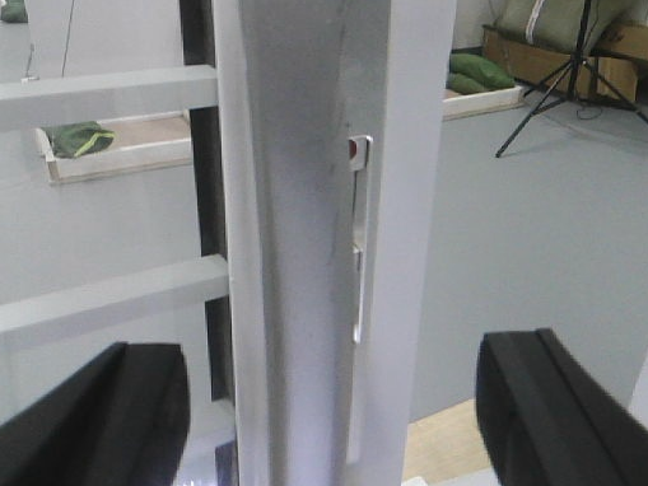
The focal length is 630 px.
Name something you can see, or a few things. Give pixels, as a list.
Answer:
- tripod [577, 61]

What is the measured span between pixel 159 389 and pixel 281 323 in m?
0.113

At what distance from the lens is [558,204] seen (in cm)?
218.0

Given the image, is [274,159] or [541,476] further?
[274,159]

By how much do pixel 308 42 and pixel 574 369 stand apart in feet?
0.399

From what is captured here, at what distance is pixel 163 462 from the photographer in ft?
0.326

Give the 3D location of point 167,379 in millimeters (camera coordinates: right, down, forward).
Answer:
(-25, 22, 101)

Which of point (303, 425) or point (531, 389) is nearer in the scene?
point (531, 389)

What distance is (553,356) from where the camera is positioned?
0.100 meters

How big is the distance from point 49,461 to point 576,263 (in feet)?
6.355

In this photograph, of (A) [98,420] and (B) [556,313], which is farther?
(B) [556,313]

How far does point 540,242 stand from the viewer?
1967mm

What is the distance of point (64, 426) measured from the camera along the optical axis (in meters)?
0.085

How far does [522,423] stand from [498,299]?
1.684 meters

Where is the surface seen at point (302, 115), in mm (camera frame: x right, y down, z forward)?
(-6, -38, 186)

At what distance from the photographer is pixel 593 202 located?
7.170ft

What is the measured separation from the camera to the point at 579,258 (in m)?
1.880

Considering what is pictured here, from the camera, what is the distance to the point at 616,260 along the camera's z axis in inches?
73.59
